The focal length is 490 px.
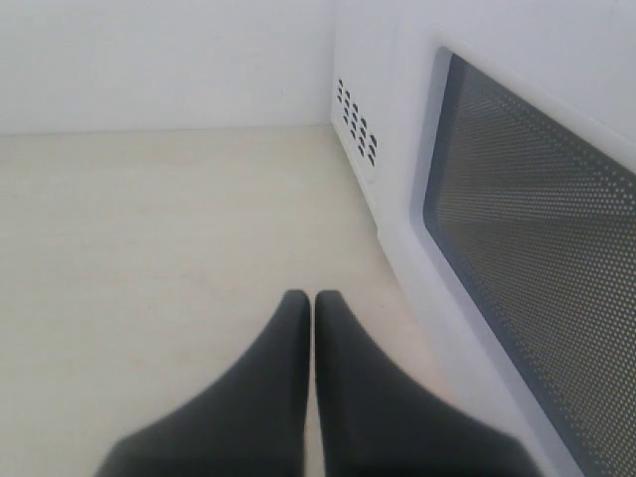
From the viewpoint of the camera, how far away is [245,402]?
67 millimetres

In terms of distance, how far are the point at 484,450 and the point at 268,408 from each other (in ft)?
0.090

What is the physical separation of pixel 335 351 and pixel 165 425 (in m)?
0.032

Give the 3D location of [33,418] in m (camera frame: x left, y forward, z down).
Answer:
(0.173, 0.301, 0.124)

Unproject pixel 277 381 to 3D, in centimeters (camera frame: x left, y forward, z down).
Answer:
(0.6, 7.4, 2.5)

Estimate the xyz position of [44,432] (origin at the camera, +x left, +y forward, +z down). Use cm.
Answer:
(16.2, 29.4, 12.9)

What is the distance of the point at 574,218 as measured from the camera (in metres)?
0.199

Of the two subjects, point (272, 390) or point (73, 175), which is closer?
point (272, 390)

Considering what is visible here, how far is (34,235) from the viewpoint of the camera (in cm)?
45.9

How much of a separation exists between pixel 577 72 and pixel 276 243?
317 mm

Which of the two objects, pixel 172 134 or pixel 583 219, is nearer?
pixel 583 219

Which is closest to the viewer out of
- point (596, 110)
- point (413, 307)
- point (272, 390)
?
point (272, 390)

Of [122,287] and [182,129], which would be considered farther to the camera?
[182,129]

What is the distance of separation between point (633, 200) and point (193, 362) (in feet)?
0.917

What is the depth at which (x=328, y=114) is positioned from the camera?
0.675 m

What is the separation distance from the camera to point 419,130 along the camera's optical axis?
0.334 metres

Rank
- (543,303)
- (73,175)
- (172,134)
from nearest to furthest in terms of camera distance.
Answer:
1. (543,303)
2. (73,175)
3. (172,134)

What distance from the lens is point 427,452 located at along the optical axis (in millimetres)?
51

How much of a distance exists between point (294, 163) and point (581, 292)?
1.410 ft

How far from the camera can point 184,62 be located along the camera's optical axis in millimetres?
606

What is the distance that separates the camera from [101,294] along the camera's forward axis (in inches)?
15.55

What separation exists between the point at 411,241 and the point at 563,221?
165 mm

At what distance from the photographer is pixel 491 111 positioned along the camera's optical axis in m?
0.254
